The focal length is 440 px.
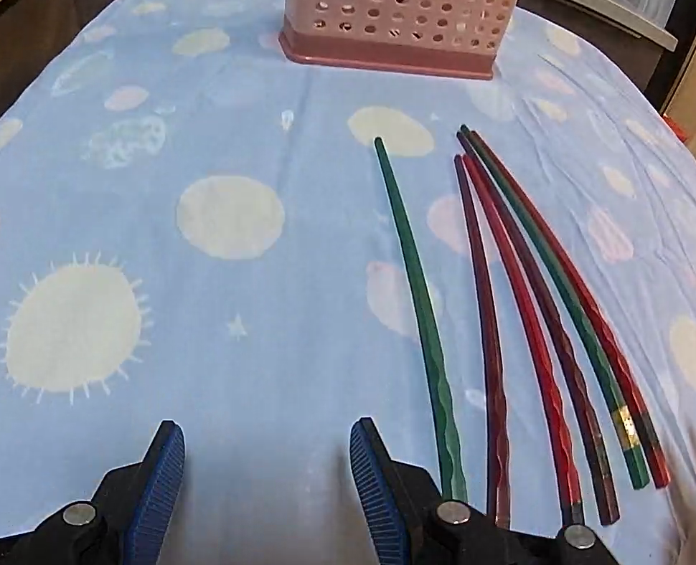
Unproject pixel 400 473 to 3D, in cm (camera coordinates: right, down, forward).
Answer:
(1.3, 4.4, 9.6)

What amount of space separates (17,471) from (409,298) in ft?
0.556

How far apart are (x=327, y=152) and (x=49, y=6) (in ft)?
2.195

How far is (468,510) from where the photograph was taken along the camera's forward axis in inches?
3.13

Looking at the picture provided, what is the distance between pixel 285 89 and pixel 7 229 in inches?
7.50

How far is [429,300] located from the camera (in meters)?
0.189

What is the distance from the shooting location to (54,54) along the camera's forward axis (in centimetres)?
56.9

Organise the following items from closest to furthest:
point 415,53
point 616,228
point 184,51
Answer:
point 616,228
point 184,51
point 415,53

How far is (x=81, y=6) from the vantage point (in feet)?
2.017

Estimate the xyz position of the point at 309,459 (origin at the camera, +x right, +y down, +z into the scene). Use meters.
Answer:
(-0.012, 0.059, 0.140)

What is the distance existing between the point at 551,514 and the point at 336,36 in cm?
31.7

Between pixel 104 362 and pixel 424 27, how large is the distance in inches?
12.24

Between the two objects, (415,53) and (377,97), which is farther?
(415,53)

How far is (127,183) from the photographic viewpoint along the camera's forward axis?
198mm

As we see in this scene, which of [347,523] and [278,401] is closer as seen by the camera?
[347,523]

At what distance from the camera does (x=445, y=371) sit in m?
0.170

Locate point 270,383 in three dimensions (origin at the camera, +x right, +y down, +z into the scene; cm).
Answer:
(-2.7, 3.6, 15.4)

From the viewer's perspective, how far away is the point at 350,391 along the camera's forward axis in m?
0.158

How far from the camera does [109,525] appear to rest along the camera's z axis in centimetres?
6.8

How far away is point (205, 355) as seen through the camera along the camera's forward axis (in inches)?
6.10

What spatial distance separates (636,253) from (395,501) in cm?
25.4

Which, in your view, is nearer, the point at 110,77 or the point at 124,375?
the point at 124,375

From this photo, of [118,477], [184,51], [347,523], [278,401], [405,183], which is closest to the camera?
[118,477]
